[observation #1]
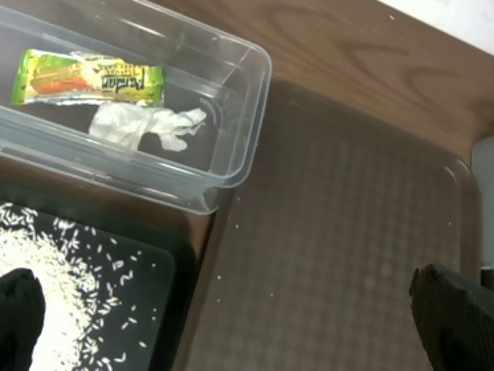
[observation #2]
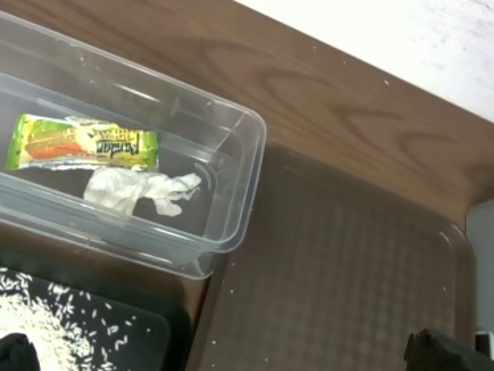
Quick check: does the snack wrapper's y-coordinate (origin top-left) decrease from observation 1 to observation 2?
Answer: no
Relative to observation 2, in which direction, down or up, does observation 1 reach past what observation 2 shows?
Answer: down
